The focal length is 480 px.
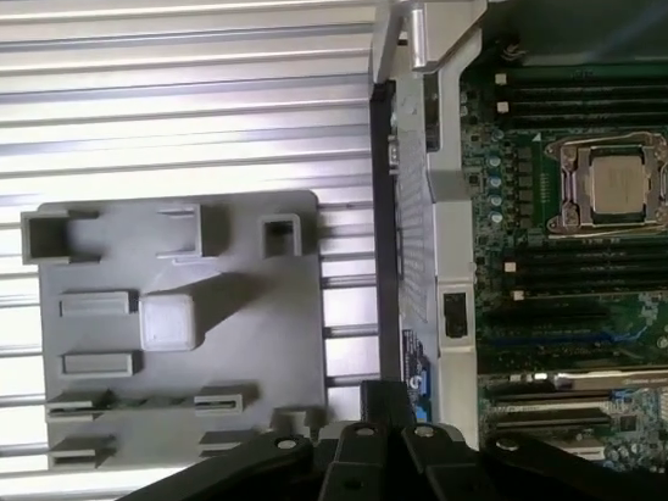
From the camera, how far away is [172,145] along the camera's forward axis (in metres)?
0.382

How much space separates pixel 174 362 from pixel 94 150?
179 mm

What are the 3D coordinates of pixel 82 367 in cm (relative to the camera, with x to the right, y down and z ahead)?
(-19.2, 8.9, 36.9)

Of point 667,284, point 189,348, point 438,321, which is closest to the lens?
point 438,321

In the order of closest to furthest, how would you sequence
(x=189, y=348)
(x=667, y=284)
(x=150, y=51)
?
(x=189, y=348) → (x=667, y=284) → (x=150, y=51)

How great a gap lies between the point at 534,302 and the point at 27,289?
396 millimetres

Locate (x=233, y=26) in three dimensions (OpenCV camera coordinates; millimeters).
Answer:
(-80, -178, 380)

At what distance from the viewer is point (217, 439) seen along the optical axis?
359 millimetres

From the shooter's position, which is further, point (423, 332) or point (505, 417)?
point (505, 417)

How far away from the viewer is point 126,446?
0.376 meters

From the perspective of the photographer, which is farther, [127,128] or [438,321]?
[127,128]

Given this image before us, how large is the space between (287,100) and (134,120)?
122mm

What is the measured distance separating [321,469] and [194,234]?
0.297 meters

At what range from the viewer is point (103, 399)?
37.0 centimetres

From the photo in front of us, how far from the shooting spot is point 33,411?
1.269 feet

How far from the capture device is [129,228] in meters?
0.374

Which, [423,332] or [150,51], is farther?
[150,51]

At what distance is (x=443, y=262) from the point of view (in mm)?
208

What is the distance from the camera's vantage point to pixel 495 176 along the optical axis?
1.149 ft

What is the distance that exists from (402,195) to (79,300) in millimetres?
255

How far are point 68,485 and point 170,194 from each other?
24.7 cm

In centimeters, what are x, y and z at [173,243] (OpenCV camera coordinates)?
(-12.3, -0.6, 37.3)

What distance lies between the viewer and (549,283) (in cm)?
35.2
